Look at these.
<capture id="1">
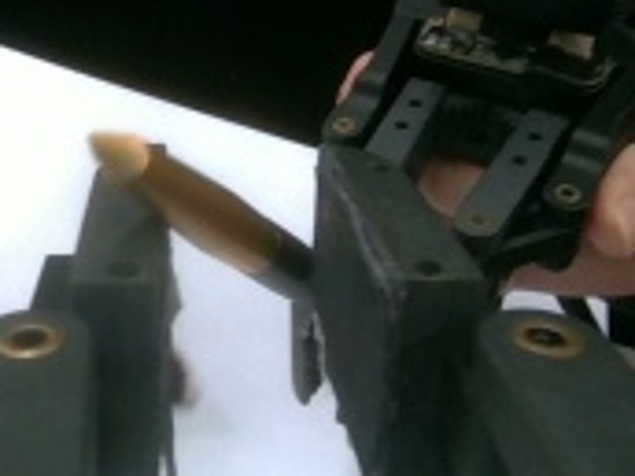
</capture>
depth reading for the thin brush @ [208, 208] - 9.4 cm
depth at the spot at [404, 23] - 22.7 cm
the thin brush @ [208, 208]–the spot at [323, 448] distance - 24.9 cm
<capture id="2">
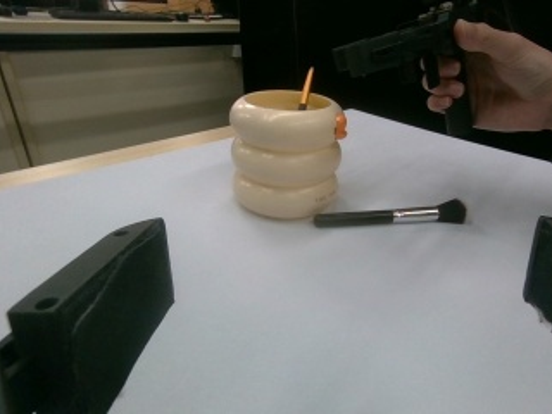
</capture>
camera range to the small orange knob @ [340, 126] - 31.5 cm
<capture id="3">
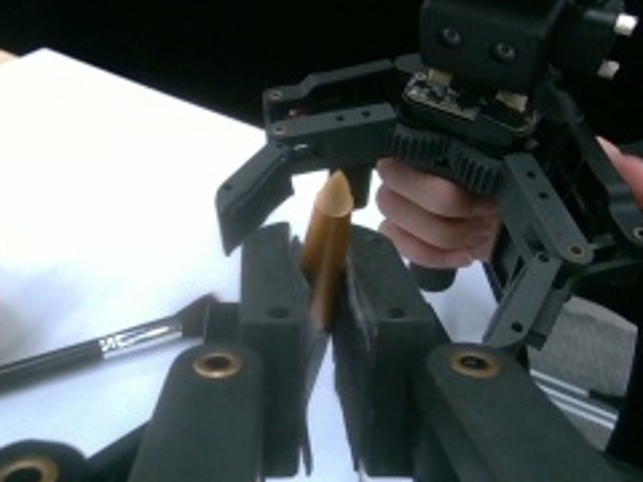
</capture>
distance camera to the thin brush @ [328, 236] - 9.4 cm
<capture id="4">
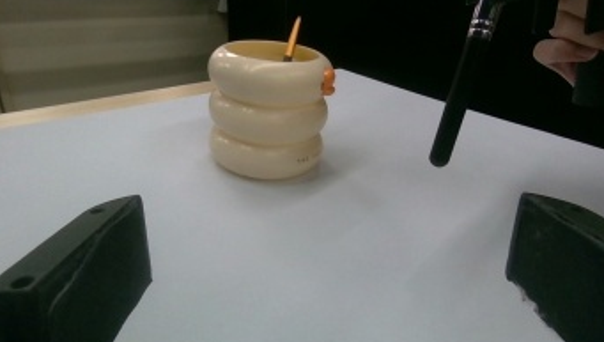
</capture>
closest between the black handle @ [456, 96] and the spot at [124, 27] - the black handle @ [456, 96]
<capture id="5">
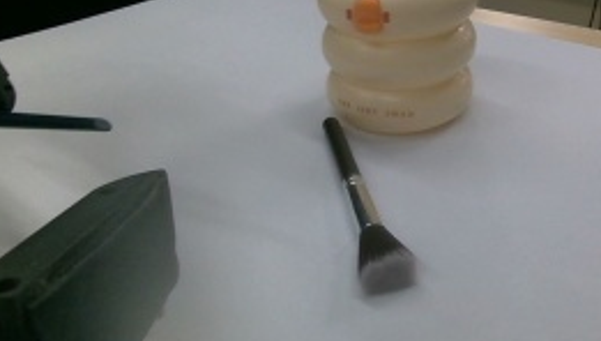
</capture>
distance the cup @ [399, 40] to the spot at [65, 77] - 33.1 cm
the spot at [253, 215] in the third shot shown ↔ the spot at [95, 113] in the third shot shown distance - 33.6 cm
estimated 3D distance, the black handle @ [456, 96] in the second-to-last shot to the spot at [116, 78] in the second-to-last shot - 157.6 cm
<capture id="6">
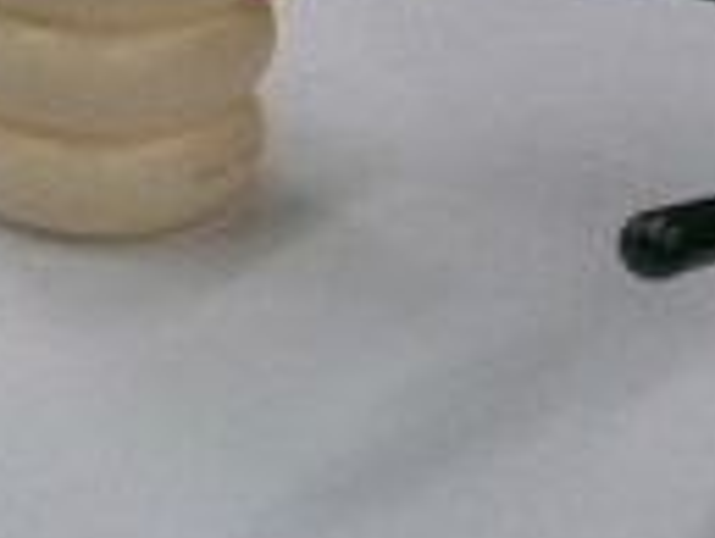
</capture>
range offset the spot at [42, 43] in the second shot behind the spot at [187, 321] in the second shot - 74.8 cm
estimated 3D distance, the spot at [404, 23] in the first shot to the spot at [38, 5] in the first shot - 99.5 cm
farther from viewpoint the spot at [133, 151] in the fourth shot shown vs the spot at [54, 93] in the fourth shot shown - the spot at [54, 93] in the fourth shot shown
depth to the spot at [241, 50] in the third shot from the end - 33.9 cm
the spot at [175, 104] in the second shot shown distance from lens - 169.7 cm
